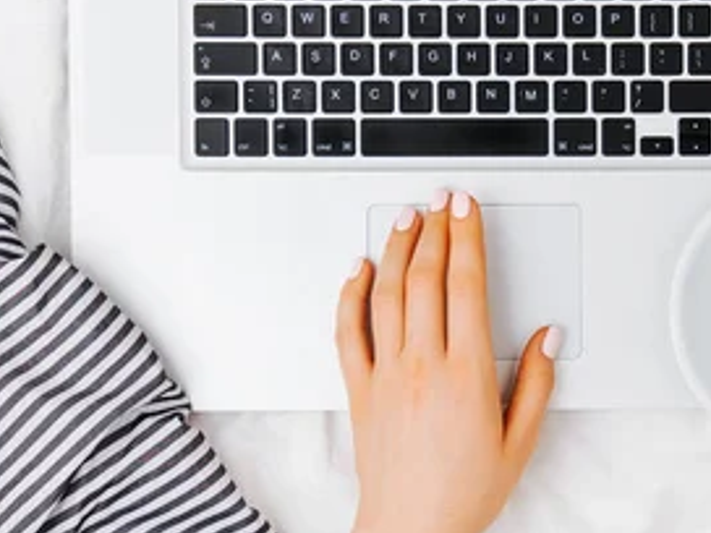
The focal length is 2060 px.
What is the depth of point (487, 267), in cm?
101.6
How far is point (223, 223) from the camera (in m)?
1.009
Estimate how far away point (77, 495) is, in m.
1.026
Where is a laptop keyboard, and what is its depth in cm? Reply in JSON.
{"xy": [469, 53], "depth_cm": 101.0}
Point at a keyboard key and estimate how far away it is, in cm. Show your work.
Location: (456, 137)
Edges: (364, 137), (547, 137)
Span in pixels = 547 - 364 = 183 px
Actual span ≈ 9.0 cm
Distance = focal length · actual span / span in pixels = 2060 · 9.0 / 183 = 101.3 cm
